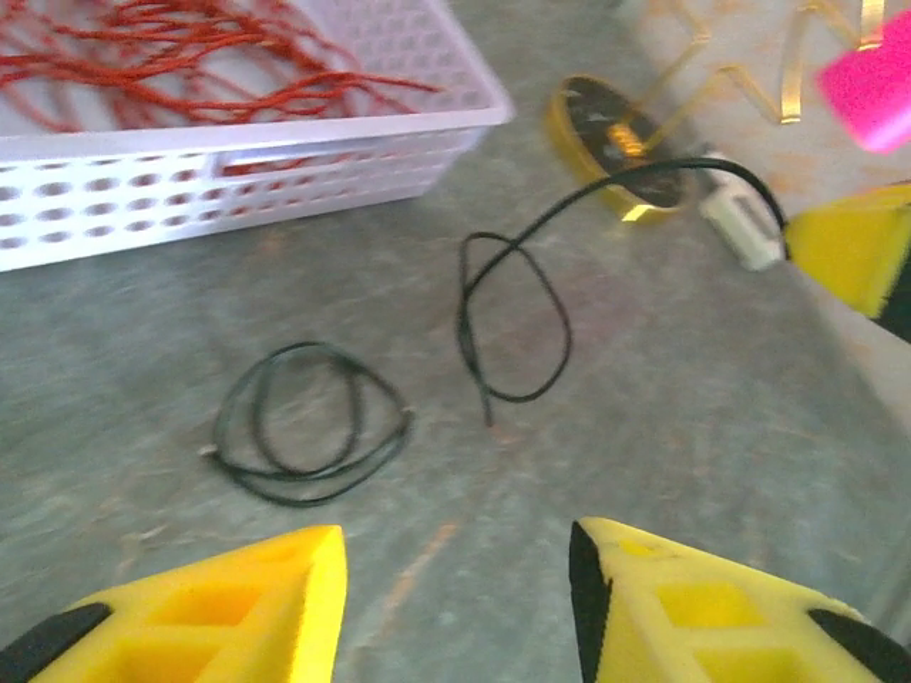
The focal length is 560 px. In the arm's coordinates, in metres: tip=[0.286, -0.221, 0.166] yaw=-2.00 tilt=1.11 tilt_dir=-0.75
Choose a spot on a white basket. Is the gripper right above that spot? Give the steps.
White basket: pixel (106, 191)
Going straight down, the gripper lands at: (243, 627)
Error right in the image ≈ -0.088 m
Error up in the image ≈ 0.134 m
Image right, in the arm's axes = (cos(yaw), sin(yaw)) = (cos(-2.00), sin(-2.00)) = (-0.416, -0.909)
Image up, in the arm's axes = (-sin(yaw), cos(yaw)) = (0.909, -0.416)
Move = error right × image right + error up × image up = -0.088 × (-0.416, -0.909) + 0.134 × (0.909, -0.416) = (0.158, 0.024) m
Target = tip + move = (0.286, -0.221) + (0.158, 0.024) = (0.444, -0.197) m
Length of the move = √(0.158² + 0.024²) = 0.160 m
Lined up (within 0.02 m)? 0.160 ≥ 0.02, so no
